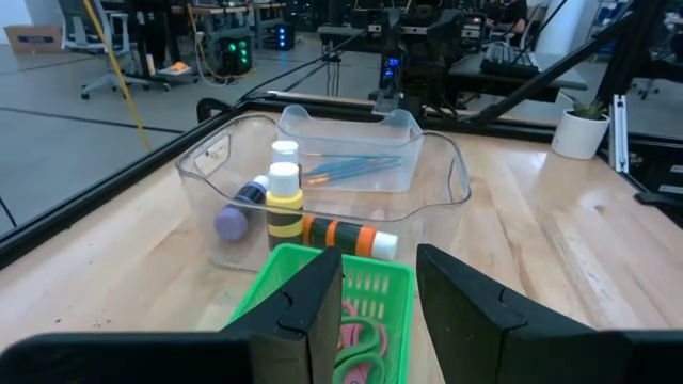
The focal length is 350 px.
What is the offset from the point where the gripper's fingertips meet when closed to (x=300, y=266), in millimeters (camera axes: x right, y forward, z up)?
(-46, 175, -39)

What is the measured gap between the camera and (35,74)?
4489 millimetres

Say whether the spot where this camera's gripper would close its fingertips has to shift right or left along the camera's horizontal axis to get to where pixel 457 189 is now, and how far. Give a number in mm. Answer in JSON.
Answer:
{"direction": "right", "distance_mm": 92}

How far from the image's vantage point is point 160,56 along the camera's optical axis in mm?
4325

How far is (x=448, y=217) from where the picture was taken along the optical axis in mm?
276

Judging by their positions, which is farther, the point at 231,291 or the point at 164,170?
the point at 164,170

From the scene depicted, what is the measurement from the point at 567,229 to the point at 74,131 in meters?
3.635

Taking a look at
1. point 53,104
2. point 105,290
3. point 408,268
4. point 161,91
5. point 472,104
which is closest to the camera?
point 408,268

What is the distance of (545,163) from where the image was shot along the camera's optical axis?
1.983 feet

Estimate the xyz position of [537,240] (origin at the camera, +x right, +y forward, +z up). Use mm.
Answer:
(228, 404, -53)

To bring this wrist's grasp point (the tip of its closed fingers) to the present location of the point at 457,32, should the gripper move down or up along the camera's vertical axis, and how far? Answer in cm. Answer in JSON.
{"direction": "up", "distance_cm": 25.5}

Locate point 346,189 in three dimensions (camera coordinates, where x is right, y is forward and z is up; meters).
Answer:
(0.003, 0.487, 0.009)

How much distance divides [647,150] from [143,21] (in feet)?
16.051

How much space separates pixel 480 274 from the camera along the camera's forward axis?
0.265ft

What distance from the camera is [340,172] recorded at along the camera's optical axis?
18.51 inches

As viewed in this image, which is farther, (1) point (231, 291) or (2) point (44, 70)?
(2) point (44, 70)

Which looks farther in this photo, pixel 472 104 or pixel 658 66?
pixel 472 104

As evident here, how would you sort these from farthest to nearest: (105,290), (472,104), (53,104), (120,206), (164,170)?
(53,104) > (472,104) > (164,170) > (120,206) > (105,290)

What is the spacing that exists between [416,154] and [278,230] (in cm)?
23.0

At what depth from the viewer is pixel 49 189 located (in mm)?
2094

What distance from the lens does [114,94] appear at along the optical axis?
390.3 cm

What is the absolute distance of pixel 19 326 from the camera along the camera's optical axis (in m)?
0.272

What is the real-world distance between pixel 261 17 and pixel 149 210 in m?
5.905

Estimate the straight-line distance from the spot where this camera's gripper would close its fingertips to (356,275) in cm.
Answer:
17.3

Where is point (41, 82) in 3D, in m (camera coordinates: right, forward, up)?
(-3.711, 4.186, 1.384)

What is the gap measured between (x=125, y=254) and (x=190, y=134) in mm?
307

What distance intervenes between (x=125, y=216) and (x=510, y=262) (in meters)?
0.443
